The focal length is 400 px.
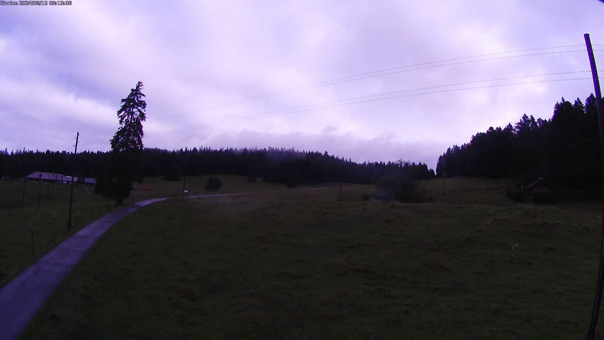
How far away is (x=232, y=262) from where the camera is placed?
98.9 ft

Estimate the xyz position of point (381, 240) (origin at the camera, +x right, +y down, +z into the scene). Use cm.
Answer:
(680, 602, 3409)

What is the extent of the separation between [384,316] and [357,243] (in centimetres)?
1373

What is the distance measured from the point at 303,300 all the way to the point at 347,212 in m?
22.0

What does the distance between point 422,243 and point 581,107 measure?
186 ft

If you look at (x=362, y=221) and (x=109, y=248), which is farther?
(x=362, y=221)

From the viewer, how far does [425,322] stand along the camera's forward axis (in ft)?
62.8

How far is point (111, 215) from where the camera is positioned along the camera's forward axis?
4450 centimetres

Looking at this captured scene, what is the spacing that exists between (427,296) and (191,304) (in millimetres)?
13601

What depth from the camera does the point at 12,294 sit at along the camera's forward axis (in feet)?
67.4

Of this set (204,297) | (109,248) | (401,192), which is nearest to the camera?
(204,297)

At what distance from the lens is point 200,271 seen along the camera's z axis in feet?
91.1

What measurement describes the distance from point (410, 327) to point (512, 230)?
70.6 feet

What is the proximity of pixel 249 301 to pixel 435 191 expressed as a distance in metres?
53.2

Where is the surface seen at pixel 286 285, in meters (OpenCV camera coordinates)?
(-0.98, 7.30, 25.03)

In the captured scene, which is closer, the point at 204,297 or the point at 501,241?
the point at 204,297

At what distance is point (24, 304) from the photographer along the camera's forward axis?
1912 cm

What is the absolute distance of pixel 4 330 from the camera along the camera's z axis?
16.5 m

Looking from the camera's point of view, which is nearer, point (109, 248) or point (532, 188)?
point (109, 248)

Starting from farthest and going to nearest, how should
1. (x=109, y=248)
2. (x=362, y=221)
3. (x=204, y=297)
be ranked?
1. (x=362, y=221)
2. (x=109, y=248)
3. (x=204, y=297)

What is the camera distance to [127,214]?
44.7 m

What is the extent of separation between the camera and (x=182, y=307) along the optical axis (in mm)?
21844

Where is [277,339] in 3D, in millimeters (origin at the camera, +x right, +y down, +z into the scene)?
(-1129, 7729, 18125)
